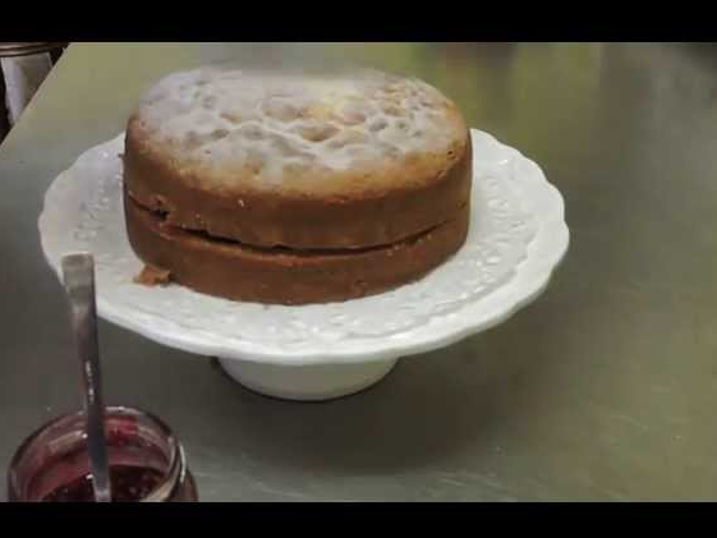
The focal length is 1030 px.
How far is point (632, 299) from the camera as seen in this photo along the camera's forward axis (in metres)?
0.93

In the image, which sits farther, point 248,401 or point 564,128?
point 564,128

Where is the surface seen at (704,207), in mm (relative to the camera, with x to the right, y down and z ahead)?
(367, -65, 1093)

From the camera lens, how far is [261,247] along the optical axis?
0.71 meters

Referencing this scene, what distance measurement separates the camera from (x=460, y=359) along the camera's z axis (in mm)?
836

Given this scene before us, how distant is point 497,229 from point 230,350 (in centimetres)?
26

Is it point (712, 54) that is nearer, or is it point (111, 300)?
point (111, 300)

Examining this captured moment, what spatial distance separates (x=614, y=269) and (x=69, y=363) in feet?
1.66

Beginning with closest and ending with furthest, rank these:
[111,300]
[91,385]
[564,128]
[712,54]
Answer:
[91,385]
[111,300]
[564,128]
[712,54]

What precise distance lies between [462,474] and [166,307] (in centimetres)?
24

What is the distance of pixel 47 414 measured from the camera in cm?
76

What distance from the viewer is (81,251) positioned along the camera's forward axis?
29.2 inches

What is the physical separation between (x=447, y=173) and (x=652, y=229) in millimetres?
378

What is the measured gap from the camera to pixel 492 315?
685 mm

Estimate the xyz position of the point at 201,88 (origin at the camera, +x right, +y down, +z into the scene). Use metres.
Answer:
(-0.12, -0.14, 0.80)

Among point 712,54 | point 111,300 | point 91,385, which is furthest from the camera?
point 712,54

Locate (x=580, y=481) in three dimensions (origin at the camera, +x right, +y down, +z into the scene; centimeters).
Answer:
(15, 15, 71)

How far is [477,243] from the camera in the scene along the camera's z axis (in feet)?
2.59

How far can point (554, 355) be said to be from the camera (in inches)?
33.3

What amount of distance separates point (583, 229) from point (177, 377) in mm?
461

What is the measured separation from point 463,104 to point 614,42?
0.34 meters

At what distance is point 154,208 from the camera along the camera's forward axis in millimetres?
739

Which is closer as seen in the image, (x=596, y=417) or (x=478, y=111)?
(x=596, y=417)
